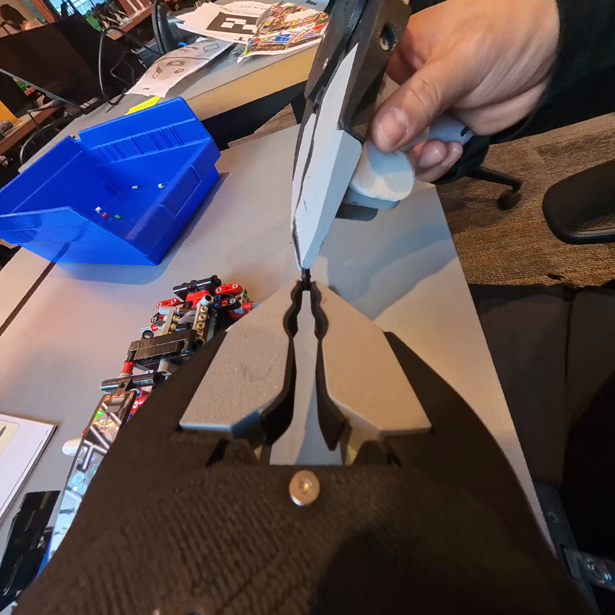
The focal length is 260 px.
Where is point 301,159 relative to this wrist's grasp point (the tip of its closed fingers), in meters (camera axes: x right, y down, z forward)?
(-0.003, -0.077, 0.009)

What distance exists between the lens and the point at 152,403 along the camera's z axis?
0.070 meters

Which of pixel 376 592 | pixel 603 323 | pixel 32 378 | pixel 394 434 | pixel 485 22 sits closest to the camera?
pixel 376 592

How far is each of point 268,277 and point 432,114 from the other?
17.7 centimetres

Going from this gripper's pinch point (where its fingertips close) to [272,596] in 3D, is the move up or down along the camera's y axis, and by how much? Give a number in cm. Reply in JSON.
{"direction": "down", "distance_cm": 5.8}

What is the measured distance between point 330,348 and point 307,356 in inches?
4.44

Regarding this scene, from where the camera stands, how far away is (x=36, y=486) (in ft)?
0.701

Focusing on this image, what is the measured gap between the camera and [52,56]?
607mm

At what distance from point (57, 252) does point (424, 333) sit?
503 millimetres

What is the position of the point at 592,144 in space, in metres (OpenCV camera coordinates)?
(1.137, -0.651, 1.031)

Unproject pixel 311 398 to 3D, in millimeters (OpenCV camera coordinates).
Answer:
(3, 64, 181)

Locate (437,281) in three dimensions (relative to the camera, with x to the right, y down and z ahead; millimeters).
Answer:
(99, -20, 197)

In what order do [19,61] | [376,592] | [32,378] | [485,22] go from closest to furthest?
[376,592] → [485,22] → [32,378] → [19,61]

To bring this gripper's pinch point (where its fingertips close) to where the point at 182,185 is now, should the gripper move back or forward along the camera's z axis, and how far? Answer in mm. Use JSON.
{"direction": "forward", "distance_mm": 180}

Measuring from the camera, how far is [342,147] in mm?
119

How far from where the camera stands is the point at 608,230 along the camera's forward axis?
0.660 ft

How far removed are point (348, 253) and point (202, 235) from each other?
0.204 m

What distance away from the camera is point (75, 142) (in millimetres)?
450

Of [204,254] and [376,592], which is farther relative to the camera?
[204,254]

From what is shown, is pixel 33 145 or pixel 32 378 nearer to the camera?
pixel 32 378

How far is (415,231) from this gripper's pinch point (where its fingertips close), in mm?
133

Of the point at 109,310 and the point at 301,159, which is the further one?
the point at 109,310

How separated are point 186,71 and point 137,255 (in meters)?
0.352

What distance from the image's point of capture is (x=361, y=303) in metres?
0.209

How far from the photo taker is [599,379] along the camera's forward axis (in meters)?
0.207

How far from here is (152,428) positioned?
0.064 metres

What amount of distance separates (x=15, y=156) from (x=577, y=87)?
7.839 feet
